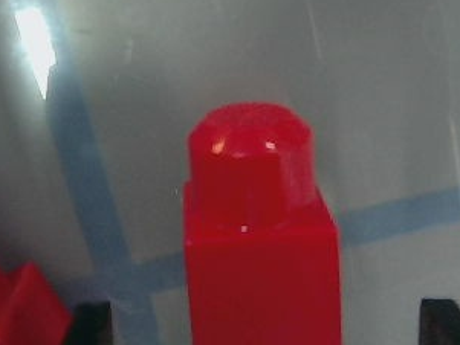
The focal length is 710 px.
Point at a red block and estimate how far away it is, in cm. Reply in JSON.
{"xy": [260, 229], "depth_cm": 14.1}
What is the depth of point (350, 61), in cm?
17.3
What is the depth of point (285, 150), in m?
0.142
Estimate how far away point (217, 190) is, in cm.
14.3
